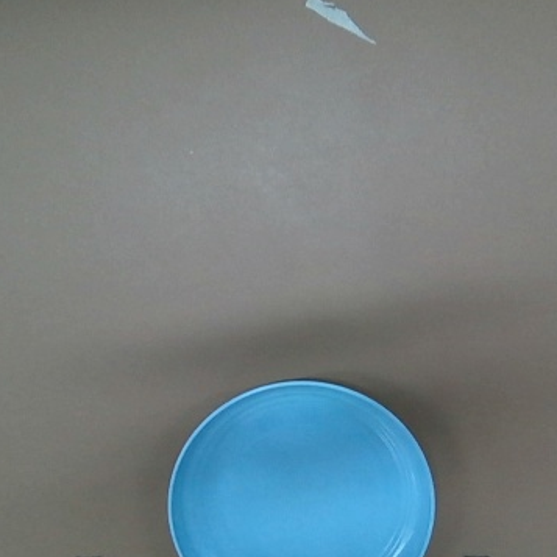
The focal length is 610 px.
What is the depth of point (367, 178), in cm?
43.4
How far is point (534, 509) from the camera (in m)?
0.48
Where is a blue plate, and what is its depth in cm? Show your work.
Position in the image: (303, 503)
Endpoints: (169, 505), (434, 505)
Size in the image = 434 - 169 = 265 px
Physical size ≈ 19.6 cm
Distance = focal length · physical size / size in the image = 610 · 19.6 / 265 = 45.1 cm
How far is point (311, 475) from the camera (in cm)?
46.3
